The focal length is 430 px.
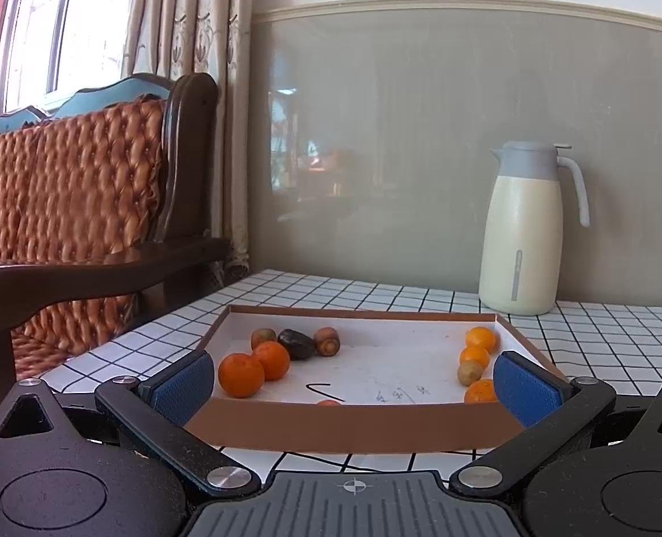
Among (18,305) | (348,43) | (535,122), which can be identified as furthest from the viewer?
(348,43)

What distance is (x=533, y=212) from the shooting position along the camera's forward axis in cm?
60.1

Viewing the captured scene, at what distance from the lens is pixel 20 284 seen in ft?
1.31

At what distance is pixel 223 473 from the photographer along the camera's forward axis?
6.4 centimetres

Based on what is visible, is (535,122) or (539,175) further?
(535,122)

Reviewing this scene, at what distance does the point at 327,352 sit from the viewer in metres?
0.48

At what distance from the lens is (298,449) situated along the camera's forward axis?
312 mm

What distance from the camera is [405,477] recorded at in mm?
62

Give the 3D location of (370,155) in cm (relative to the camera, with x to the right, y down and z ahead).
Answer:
(7.6, -22.0, 81.5)

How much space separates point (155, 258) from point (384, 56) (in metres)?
0.57

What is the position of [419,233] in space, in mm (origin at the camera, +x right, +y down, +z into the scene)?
(169, -66, 812)

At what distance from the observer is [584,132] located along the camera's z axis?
664 mm

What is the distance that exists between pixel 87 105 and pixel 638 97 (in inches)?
48.12

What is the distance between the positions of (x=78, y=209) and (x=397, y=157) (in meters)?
0.68

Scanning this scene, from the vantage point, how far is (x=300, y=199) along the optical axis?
0.88m

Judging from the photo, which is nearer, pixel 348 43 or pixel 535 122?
pixel 535 122

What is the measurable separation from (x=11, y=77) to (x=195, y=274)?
5.489ft

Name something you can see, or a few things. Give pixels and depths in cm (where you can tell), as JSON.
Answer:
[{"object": "shallow brown box", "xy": [356, 425], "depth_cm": 30.5}, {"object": "curtained window", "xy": [70, 0]}, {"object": "dark fruit", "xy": [297, 344], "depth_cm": 45.9}, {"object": "wooden sofa", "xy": [41, 211], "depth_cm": 85.8}]
